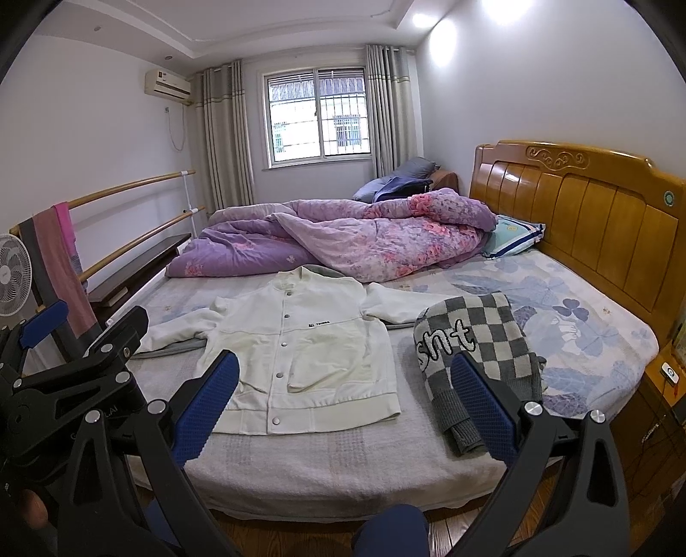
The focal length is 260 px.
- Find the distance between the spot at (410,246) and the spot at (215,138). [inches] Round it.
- About 121 inches
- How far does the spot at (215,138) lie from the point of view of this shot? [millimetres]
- About 2720 millimetres
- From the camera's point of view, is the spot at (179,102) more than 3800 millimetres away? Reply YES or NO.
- NO
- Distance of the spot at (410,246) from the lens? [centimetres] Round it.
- About 96 centimetres
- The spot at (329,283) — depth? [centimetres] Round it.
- About 90 centimetres
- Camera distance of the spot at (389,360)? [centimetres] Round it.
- About 57 centimetres
